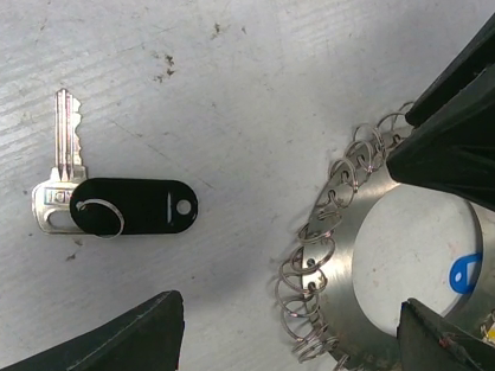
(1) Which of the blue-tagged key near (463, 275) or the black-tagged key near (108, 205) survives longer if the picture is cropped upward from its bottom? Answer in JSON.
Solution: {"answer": "the black-tagged key"}
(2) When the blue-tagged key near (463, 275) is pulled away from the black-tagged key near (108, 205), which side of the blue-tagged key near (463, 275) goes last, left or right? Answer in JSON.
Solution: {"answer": "left"}
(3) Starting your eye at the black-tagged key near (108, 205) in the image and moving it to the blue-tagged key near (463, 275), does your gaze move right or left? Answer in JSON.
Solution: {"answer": "right"}
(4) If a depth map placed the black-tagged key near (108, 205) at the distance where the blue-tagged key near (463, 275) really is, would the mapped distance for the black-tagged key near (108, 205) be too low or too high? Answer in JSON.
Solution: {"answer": "too high"}
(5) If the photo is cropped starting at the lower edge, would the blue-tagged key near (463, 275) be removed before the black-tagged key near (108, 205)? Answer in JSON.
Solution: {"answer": "yes"}
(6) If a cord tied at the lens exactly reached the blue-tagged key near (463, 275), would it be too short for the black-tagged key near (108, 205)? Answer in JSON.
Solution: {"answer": "no"}
